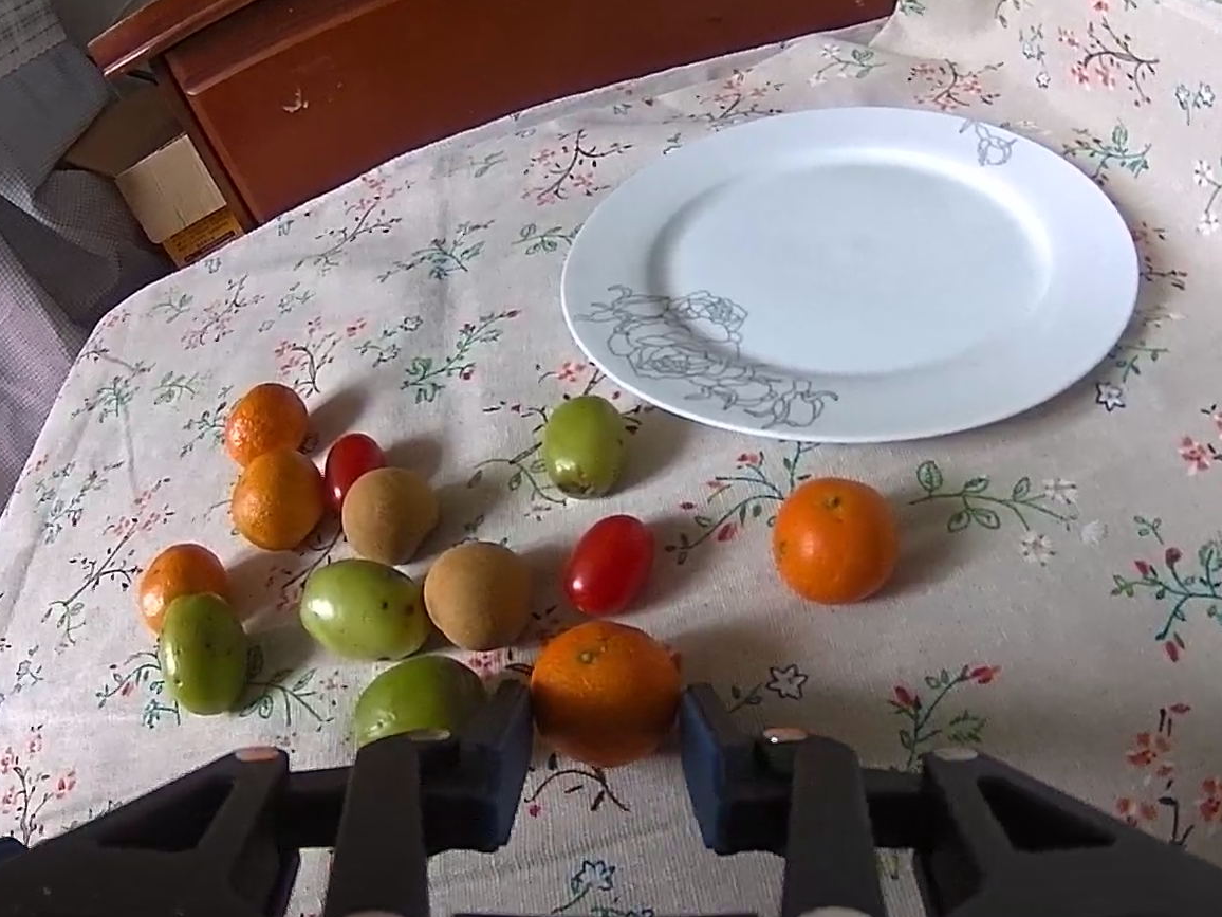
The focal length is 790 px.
Turn the photo upside down with a half-turn. Is the cherry tomato at 610,565 then to the right or left of the green fruit at 363,608?
(a) left
(b) right
Answer:
(a)
If the cherry tomato at 610,565 were pushed sideways until it fit snugly against the green fruit at 363,608, which way would it travel in the photo, left or right?
(a) right
(b) left
Answer:
(b)
Compared with panning left, does panning the camera right carry more or less chance of the white plate at 868,274 blocking the middle of the view?
(a) more
(b) less
Answer:
(a)
